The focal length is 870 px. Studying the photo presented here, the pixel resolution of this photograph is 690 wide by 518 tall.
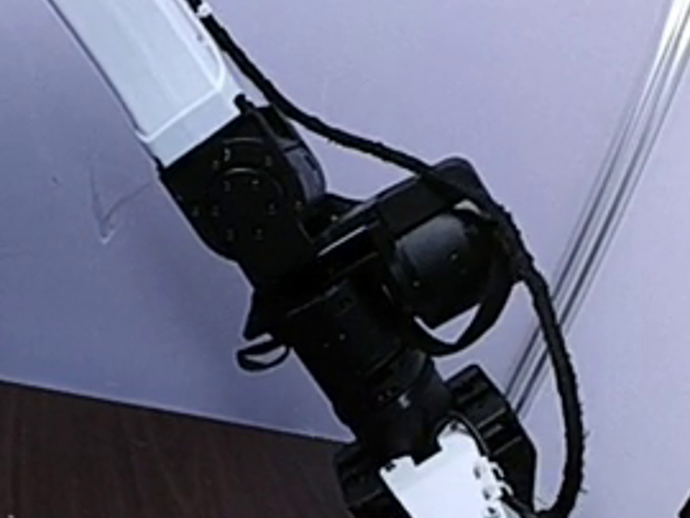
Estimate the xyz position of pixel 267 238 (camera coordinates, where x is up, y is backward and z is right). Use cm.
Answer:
(1.0, -40.4, -3.6)

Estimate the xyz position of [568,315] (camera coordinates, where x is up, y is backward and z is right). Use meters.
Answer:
(-0.060, -0.983, 0.259)

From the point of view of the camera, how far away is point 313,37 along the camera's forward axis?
2.566ft

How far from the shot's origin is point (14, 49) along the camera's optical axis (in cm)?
69.8

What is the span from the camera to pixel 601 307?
0.94m

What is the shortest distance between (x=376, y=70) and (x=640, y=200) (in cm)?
33.3

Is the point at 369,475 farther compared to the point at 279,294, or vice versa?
the point at 369,475

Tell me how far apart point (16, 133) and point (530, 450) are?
20.54 inches

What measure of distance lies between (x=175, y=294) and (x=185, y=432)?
141 mm

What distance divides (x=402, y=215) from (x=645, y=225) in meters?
0.59

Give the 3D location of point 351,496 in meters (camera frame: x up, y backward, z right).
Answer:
(-0.127, -0.455, 0.005)

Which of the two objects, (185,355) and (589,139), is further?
(589,139)

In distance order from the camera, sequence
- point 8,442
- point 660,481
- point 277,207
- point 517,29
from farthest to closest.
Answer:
point 517,29 → point 660,481 → point 8,442 → point 277,207

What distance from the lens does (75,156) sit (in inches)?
29.58

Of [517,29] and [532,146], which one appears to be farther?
[532,146]

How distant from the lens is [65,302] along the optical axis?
79.2 cm

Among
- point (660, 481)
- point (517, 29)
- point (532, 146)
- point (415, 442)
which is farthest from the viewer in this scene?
point (532, 146)

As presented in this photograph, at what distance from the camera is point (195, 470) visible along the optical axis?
71.3 cm

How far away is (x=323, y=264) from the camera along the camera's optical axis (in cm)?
41.2

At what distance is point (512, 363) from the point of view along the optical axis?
1006 millimetres

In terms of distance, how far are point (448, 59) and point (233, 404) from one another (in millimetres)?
416

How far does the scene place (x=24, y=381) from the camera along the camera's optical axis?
31.59 inches
